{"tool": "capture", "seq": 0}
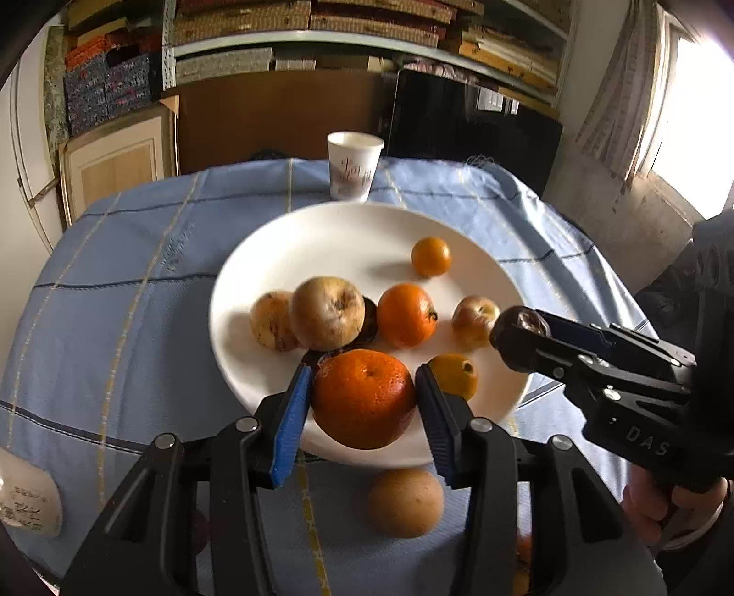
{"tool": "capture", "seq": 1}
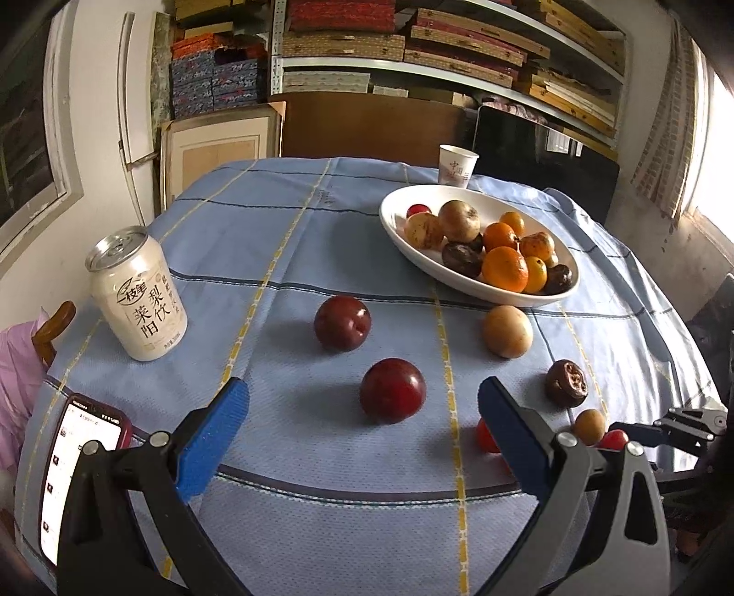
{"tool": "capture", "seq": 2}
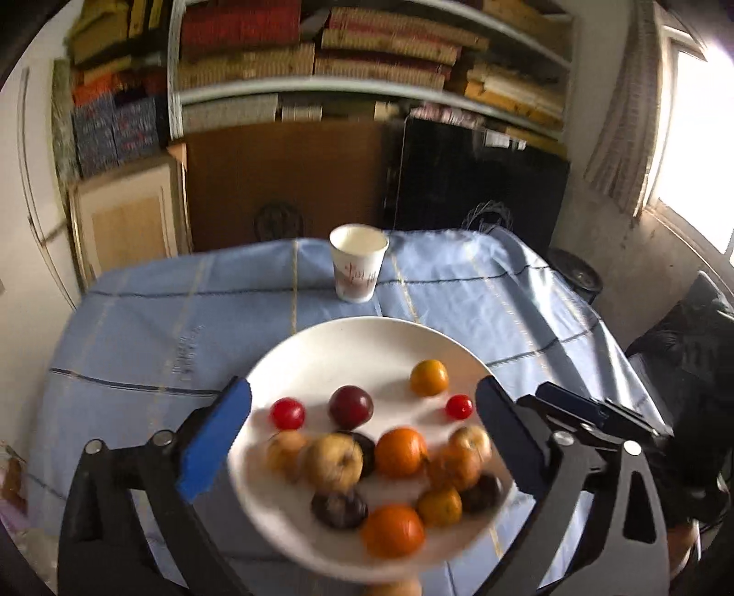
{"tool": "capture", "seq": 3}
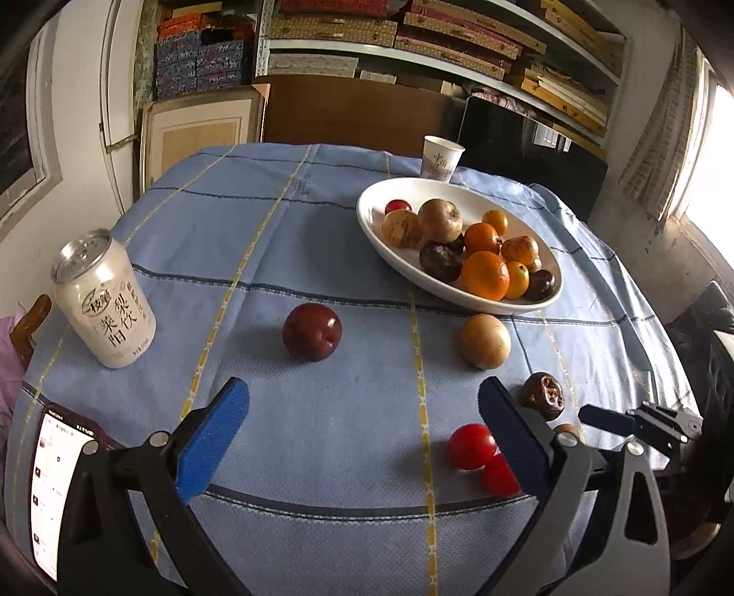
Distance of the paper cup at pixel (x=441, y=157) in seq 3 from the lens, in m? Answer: about 0.41 meters
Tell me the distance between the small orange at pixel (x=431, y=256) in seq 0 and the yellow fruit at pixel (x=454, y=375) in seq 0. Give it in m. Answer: about 0.12 meters
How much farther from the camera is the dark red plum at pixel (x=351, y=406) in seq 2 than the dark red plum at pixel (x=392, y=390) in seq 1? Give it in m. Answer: 0.07 meters
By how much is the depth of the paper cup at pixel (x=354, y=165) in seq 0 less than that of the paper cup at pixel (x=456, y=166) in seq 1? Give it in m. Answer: 0.11 meters
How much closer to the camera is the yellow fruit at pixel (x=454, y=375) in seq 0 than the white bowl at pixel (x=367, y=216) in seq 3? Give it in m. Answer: 0.13 meters
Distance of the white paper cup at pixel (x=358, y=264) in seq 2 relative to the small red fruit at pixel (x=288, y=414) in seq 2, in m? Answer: about 0.19 meters
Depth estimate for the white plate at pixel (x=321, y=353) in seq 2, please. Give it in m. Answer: about 0.29 meters
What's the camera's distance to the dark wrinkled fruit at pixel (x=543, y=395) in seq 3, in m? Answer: about 0.17 meters
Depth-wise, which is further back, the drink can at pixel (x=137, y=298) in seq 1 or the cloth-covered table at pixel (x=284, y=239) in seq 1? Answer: the cloth-covered table
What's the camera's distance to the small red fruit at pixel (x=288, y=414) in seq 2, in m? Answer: about 0.22 meters
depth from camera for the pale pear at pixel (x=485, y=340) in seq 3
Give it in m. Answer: about 0.20 meters
